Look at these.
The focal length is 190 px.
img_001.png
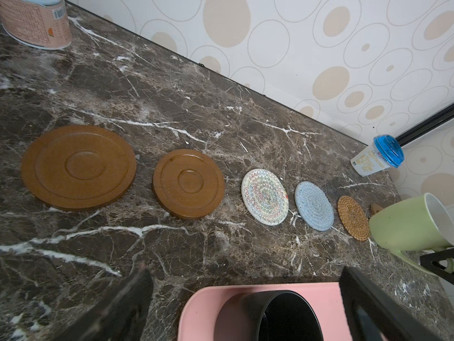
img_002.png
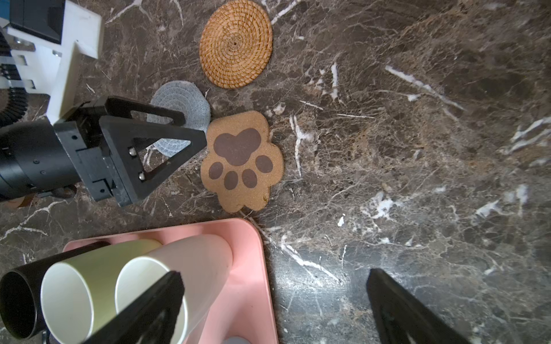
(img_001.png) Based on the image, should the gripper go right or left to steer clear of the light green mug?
left
